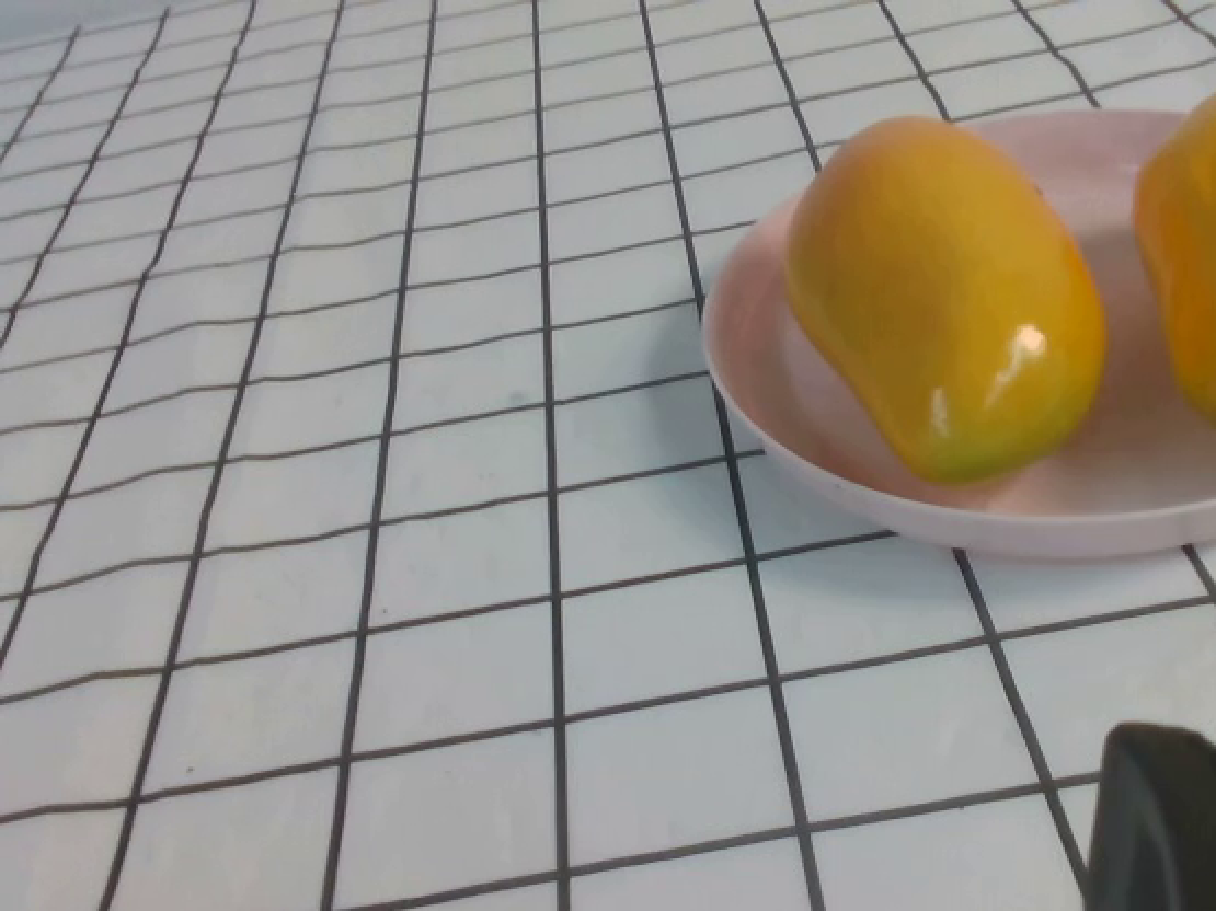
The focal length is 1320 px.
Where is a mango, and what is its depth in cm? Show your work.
Location: (943, 298)
Edges: (842, 376), (1056, 216)
Size in the image = √((1056 − 842)² + (376 − 216)²) = 267 px
True size ≈ 6.1 cm
Distance from the camera = focal length × true size ÷ size in the image = 1320 × 6.1 ÷ 267 = 30.2 cm
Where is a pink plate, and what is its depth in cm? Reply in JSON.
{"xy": [1054, 502], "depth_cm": 30.6}
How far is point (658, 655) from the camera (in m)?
0.299
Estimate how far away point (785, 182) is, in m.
0.448
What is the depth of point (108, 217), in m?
0.523
